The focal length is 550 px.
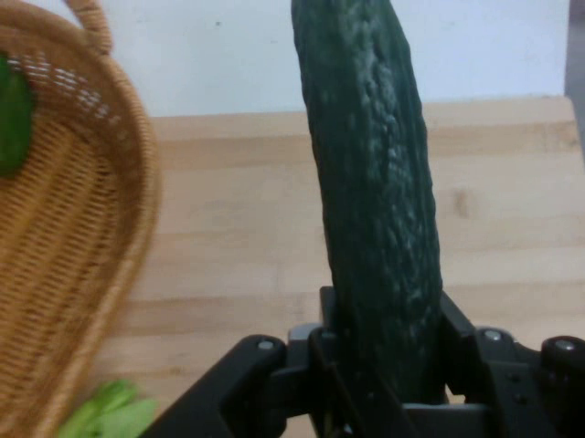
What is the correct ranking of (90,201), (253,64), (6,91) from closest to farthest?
(6,91) → (90,201) → (253,64)

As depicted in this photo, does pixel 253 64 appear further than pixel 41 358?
Yes

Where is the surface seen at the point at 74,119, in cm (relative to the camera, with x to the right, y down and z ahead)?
(-16.0, -7.3, 40.8)

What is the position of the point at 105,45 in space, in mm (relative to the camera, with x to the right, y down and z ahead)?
(-116, -108, 346)

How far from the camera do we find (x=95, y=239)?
0.388 m

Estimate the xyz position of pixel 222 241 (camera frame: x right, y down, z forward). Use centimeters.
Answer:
(-5.0, 1.6, 39.4)

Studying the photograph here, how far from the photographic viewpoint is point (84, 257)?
38.5 cm

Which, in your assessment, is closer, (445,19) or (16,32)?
(16,32)

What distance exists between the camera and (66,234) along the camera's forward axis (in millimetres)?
390

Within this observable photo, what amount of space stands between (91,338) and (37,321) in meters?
0.095

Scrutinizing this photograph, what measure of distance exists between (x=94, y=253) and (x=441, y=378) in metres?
0.298

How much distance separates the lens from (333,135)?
0.448ft

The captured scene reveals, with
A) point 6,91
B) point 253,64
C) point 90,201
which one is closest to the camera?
point 6,91

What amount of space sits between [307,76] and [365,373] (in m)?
0.074

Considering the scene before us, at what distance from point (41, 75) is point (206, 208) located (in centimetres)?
14.9

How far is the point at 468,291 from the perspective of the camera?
0.384 m

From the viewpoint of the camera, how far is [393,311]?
0.139 meters

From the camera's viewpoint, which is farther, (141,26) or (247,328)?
(141,26)

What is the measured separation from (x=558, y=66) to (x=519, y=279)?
0.170m

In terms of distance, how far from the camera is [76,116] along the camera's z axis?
1.333 ft

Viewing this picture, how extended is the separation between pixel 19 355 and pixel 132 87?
194 millimetres

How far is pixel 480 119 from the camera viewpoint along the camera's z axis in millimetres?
414

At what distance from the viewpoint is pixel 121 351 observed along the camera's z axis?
0.377 metres
